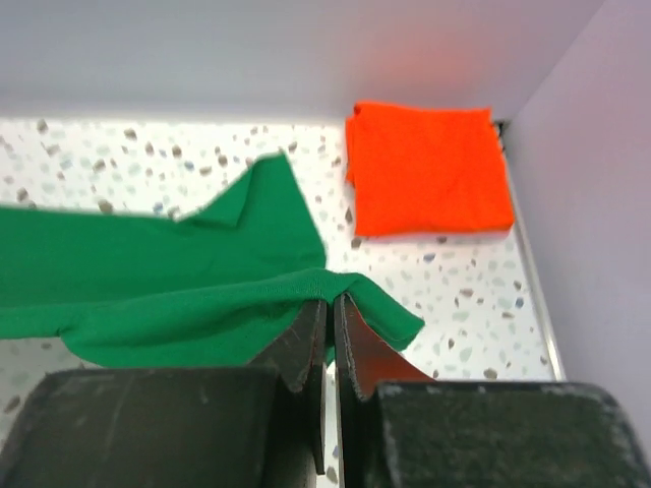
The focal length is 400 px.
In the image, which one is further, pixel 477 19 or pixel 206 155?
pixel 206 155

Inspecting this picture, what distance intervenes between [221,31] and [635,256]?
58.3 centimetres

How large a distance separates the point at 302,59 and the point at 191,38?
0.490 feet

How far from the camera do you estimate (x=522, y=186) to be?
27.09 inches

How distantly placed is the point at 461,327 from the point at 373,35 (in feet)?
1.371

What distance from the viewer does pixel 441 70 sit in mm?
603

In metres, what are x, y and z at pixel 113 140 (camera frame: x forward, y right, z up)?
(0.601, -0.334, 0.166)

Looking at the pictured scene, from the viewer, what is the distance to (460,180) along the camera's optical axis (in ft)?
1.933

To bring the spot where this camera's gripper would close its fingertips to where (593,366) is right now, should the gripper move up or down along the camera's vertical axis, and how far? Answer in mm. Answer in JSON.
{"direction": "down", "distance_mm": 136}

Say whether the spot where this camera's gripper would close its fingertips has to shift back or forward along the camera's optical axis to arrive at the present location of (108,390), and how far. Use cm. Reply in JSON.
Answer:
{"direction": "back", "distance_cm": 11.7}

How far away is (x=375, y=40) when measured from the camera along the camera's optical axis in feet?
1.788

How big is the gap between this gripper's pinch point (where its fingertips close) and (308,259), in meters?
0.404

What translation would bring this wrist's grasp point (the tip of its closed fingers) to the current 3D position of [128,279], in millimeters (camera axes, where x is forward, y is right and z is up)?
(352, -257, -18)

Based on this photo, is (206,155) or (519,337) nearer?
(519,337)

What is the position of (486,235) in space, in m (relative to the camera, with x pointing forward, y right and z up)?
(0.619, 0.237, 0.023)

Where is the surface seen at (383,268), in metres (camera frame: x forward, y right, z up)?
(0.575, 0.072, -0.027)

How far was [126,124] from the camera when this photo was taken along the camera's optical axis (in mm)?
616

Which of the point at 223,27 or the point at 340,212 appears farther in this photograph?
the point at 340,212

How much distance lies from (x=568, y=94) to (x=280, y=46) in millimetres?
424

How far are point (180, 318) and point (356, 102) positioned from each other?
1.787ft

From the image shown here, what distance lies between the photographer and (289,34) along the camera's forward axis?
52.6 cm

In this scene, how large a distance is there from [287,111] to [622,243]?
0.511 m

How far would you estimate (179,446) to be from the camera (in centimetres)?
3.0

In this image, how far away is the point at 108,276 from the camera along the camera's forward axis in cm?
49.8

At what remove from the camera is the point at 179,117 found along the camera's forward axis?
0.632m
